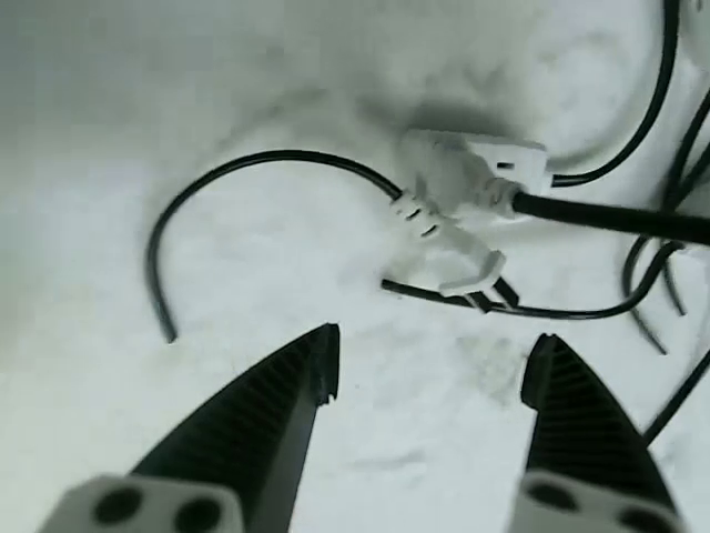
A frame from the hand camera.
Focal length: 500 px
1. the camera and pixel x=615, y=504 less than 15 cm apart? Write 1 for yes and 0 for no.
1
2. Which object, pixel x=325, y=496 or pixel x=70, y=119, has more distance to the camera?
I think pixel x=325, y=496.
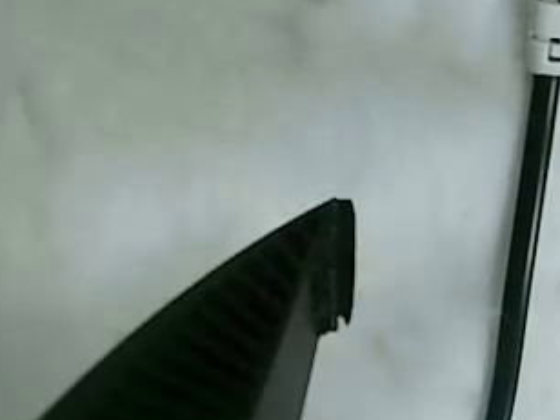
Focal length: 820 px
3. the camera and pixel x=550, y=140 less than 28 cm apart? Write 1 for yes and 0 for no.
1
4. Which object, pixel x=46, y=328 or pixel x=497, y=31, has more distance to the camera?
I think pixel x=46, y=328.
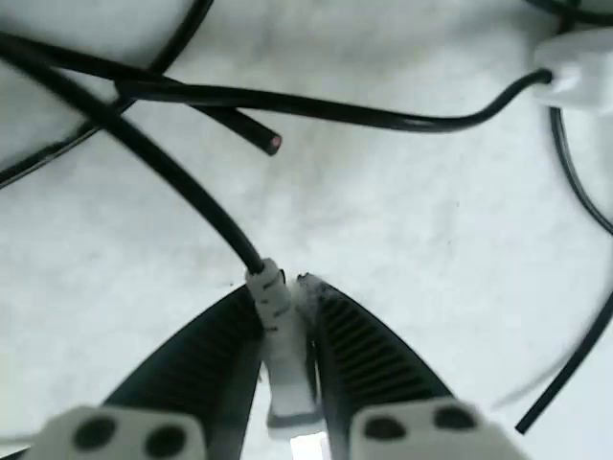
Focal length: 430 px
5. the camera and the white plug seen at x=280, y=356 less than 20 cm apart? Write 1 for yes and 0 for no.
1
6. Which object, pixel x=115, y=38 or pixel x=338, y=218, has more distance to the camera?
I think pixel x=338, y=218.
